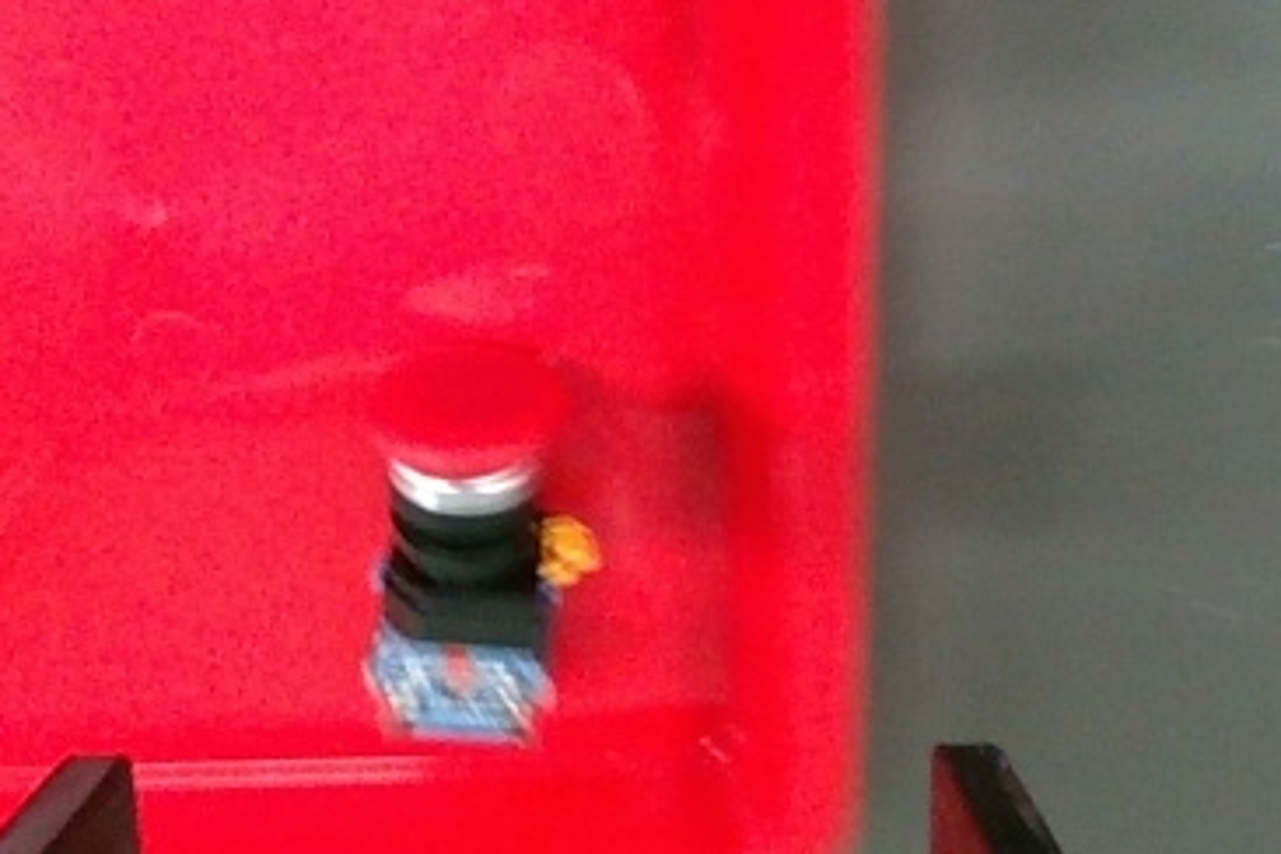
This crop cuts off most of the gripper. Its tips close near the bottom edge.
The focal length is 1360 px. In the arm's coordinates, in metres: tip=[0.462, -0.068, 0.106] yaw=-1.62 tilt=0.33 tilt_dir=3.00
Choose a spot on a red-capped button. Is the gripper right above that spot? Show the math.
Red-capped button: pixel (463, 414)
Spot straight below the gripper: (588, 409)
Error right in the picture ≈ -0.024 m
Error up in the picture ≈ 0.001 m
Picture right, in the arm's axes = (cos(yaw), sin(yaw)) = (cos(-1.62), sin(-1.62)) = (-0.049, -0.999)
Picture up, in the arm's axes = (-sin(yaw), cos(yaw)) = (0.999, -0.049)
Move = error right · picture right + error up · picture up = -0.024 · (-0.049, -0.999) + 0.001 · (0.999, -0.049) = (0.002, 0.024) m
Target = tip + move = (0.462, -0.068) + (0.002, 0.024) = (0.464, -0.044) m
Length of the move = √(0.002² + 0.024²) = 0.024 m
Lined up (within 0.02 m)? 0.024 ≥ 0.02, so no
